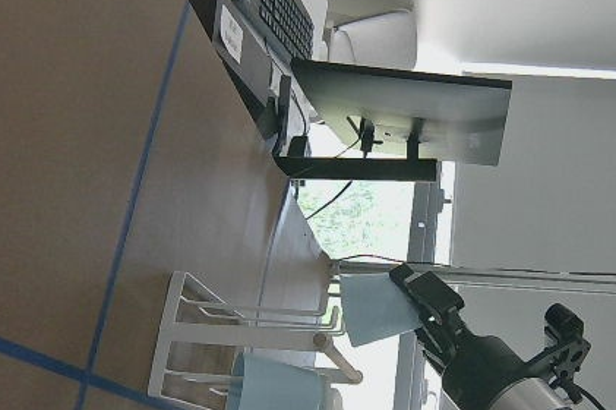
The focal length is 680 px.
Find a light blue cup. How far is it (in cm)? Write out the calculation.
Position in the image: (277, 397)
Endpoints: (230, 387), (318, 409)
Span in the image = √((318 − 230)² + (409 − 387)²) = 91 px
True span ≈ 9.2 cm
Distance from the camera = focal length × true span ÷ span in the image = 680 × 9.2 ÷ 91 = 68.7 cm
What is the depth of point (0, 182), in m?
0.45
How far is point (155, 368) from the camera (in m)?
0.68
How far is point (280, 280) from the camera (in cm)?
109.8
